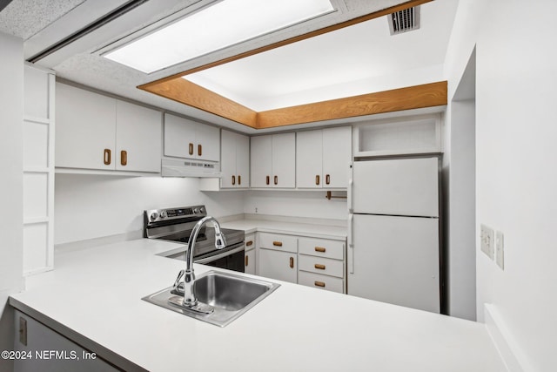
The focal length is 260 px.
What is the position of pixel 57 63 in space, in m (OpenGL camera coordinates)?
(-1.32, 0.73, -1.54)

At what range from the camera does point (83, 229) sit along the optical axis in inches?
82.7

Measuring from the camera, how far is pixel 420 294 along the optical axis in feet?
7.09

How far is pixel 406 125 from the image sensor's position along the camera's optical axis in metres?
2.87

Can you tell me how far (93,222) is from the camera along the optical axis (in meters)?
2.16

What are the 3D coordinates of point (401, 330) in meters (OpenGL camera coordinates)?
(0.45, -0.52, -0.93)

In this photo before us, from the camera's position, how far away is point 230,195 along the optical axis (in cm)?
371

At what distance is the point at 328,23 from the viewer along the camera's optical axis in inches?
46.8

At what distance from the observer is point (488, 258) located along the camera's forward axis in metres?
0.91

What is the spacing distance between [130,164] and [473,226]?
8.72ft

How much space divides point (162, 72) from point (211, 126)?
134 cm

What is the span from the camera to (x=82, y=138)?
188 cm

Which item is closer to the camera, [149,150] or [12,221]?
[12,221]

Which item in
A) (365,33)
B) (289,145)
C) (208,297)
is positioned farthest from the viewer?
(289,145)

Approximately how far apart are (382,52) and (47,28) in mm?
2239

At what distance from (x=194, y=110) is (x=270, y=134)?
1.26 m

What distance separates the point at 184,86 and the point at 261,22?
128 cm

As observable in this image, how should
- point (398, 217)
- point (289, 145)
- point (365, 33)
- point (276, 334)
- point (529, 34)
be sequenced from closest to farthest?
point (529, 34) → point (276, 334) → point (365, 33) → point (398, 217) → point (289, 145)

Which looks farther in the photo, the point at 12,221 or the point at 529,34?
the point at 12,221

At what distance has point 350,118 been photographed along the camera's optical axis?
2758mm

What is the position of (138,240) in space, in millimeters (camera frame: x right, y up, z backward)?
(-1307, -513, -2408)

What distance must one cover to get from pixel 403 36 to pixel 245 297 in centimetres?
213

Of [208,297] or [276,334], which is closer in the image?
[276,334]
